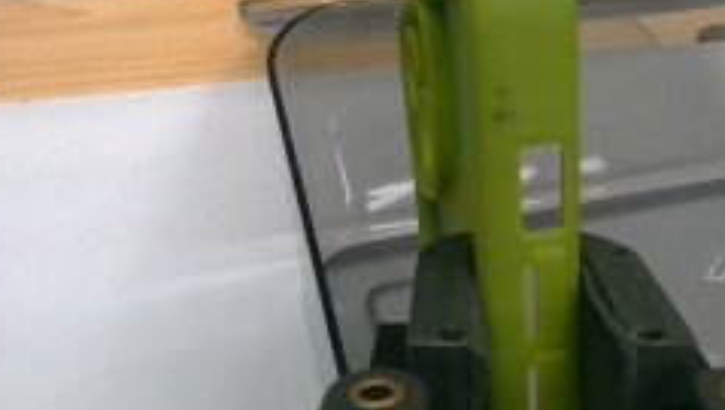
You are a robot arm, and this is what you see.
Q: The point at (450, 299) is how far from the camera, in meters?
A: 0.087 m
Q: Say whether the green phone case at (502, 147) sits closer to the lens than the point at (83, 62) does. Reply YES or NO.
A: YES
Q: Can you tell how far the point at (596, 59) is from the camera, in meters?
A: 0.198 m
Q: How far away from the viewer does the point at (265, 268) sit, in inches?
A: 9.1 in
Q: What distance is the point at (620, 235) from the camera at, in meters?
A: 0.241 m
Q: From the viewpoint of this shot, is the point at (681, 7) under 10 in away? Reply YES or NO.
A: YES
